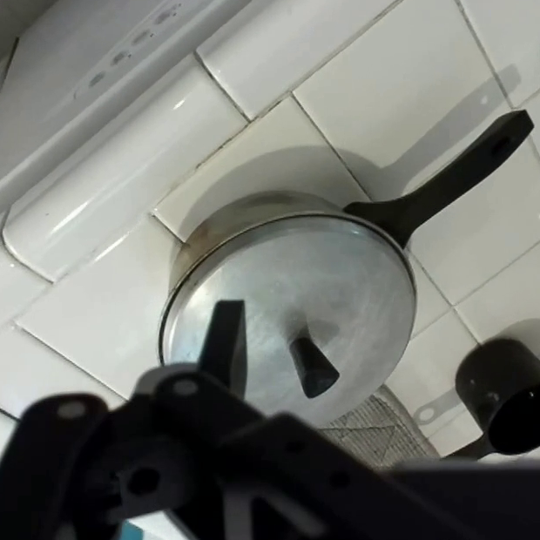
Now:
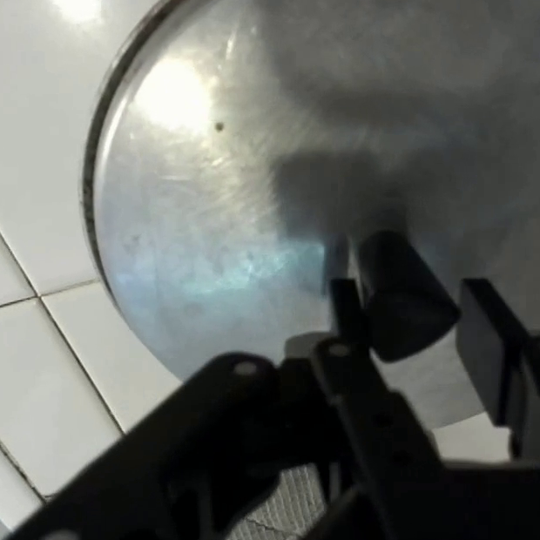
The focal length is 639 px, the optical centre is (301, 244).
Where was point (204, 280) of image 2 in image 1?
hidden
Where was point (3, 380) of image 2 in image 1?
hidden
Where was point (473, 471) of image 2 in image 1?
on the gripper
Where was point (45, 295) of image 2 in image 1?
hidden
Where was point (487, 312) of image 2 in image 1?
on the gripper
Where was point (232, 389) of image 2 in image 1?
on the gripper
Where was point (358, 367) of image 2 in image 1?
on the gripper
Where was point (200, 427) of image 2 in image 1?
on the gripper
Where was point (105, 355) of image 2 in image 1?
hidden
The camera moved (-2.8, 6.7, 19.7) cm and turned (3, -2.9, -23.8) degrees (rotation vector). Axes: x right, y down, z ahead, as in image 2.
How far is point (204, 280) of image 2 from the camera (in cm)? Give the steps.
Match in image 1: hidden, so can't triangulate
Estimated depth ≈ 17.2 cm
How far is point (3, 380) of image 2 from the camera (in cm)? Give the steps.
Match in image 1: hidden, so can't triangulate
Estimated depth ≈ 28.2 cm
